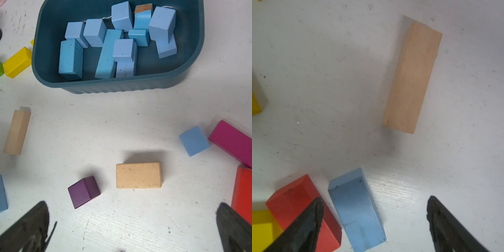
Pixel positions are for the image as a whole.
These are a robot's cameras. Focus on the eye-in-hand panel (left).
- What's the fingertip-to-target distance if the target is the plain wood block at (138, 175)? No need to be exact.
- Around 116 mm
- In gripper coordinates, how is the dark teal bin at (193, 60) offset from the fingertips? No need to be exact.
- Right by 68 mm, up by 63 mm and forward by 131 mm
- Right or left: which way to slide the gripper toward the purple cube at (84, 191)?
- Left
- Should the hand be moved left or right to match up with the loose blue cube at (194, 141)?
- Right
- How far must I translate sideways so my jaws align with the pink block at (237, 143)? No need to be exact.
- Right by 131 mm
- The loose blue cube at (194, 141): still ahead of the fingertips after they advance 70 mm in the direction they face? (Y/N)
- Y
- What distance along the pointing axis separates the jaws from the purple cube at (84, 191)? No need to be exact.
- Around 95 mm
